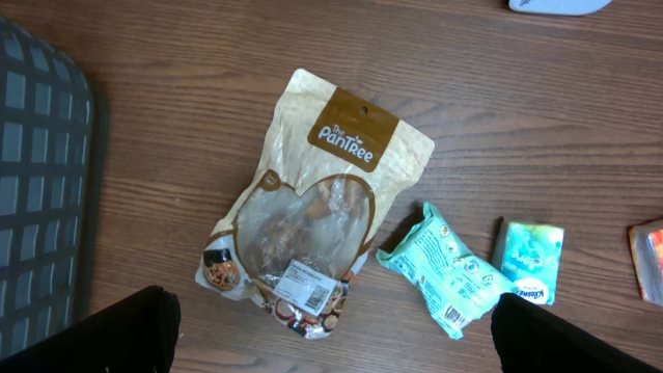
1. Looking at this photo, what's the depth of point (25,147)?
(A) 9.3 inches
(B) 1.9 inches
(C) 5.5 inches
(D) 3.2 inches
(A) 9.3 inches
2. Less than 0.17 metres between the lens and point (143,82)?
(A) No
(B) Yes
(A) No
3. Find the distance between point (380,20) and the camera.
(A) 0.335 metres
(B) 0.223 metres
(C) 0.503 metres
(A) 0.335 metres
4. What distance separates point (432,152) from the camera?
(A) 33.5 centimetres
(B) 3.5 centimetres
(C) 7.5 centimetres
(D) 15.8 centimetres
(A) 33.5 centimetres
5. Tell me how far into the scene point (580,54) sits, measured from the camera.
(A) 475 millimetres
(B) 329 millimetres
(B) 329 millimetres
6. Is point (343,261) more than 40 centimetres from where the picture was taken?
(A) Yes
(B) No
(B) No
